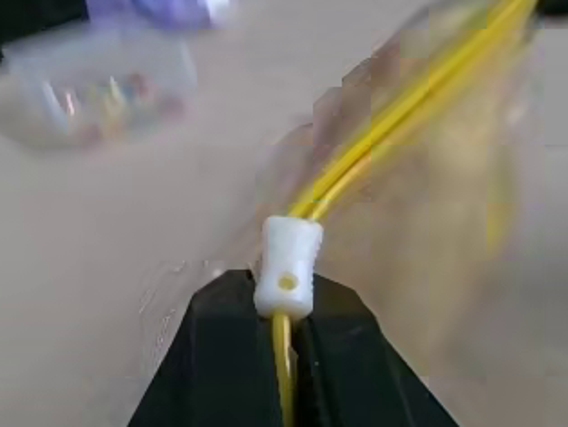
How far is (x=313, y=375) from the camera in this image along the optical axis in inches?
2.75

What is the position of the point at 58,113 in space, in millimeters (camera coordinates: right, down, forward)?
(-145, -65, 450)

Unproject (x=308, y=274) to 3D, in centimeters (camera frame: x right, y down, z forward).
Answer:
(0.3, 0.7, 8.3)

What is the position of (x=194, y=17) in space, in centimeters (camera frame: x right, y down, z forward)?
(-7.6, -16.5, 60.1)

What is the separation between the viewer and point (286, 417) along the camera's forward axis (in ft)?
0.233

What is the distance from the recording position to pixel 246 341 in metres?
0.073

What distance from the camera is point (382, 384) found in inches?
2.74

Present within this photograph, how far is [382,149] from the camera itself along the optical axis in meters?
0.105

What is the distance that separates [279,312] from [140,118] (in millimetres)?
386

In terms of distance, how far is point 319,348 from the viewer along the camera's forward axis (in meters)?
0.073

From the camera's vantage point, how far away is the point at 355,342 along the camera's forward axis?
0.243ft

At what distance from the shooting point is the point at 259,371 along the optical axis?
0.226ft

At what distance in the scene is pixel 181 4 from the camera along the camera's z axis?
2.023ft

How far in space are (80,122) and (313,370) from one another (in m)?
0.405
